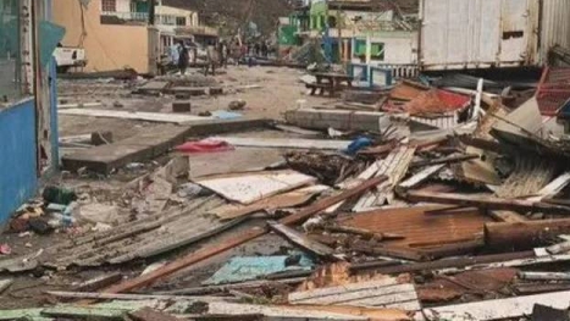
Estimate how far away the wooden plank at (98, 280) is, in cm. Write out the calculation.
Opposite edges: (77, 290), (122, 273)
Real size ~ 34.4 cm
Size in the image = sqrt((122 - 77)**2 + (290 - 273)**2) = 48 px
Focal length ~ 700 px
Depth = focal length * real size / size in the image = 700 * 34.4 / 48 = 501.7 cm
